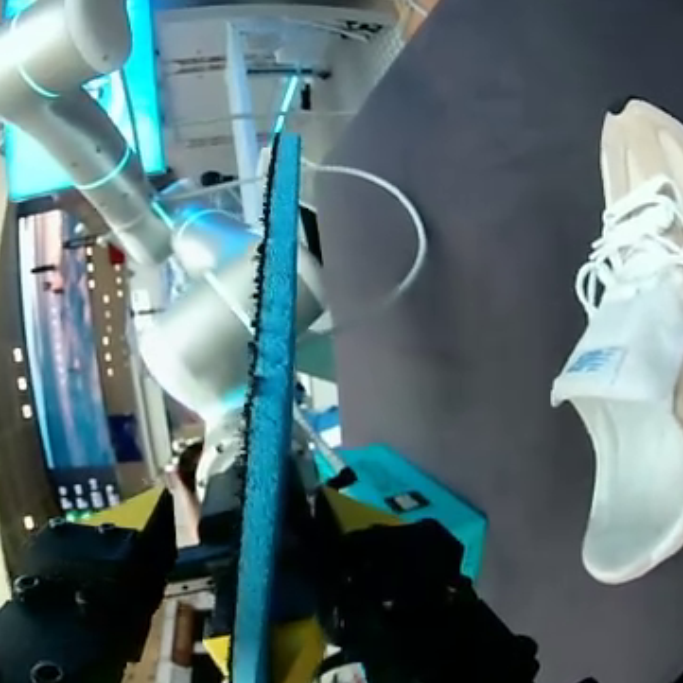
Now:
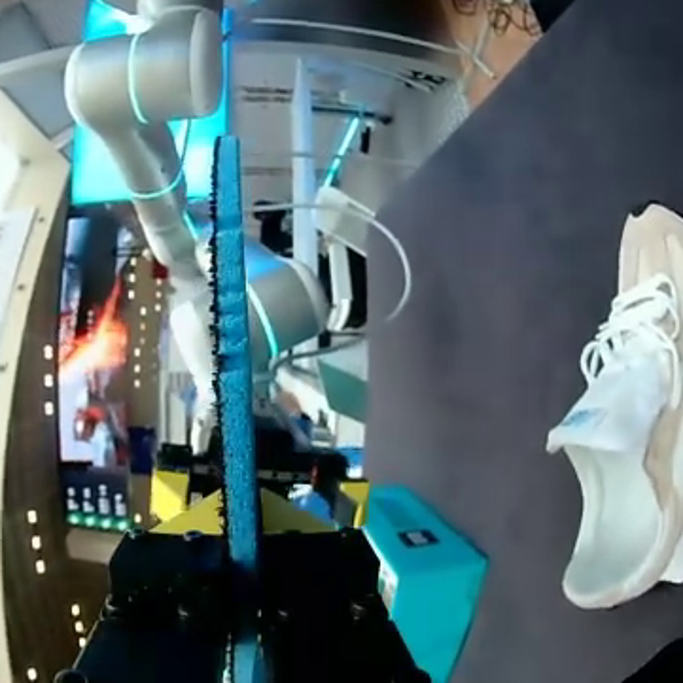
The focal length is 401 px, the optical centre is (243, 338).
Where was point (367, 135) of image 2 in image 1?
[307, 92]
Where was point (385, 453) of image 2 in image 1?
[361, 412]
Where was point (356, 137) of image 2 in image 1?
[296, 95]
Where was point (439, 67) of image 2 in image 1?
[374, 14]
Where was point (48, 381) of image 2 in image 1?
[22, 384]
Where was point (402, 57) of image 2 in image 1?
[334, 8]
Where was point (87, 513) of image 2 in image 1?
[82, 509]
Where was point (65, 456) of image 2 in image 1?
[50, 457]
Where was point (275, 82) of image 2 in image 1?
[208, 50]
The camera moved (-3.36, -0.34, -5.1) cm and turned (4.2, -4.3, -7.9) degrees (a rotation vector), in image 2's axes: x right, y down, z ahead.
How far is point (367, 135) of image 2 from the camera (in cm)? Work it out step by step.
In image 1: (307, 92)
Lens distortion: too large to triangulate
Depth ≈ 325.4 cm
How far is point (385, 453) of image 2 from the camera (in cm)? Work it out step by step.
In image 1: (361, 412)
Lens distortion: too large to triangulate
Depth ≈ 88.0 cm
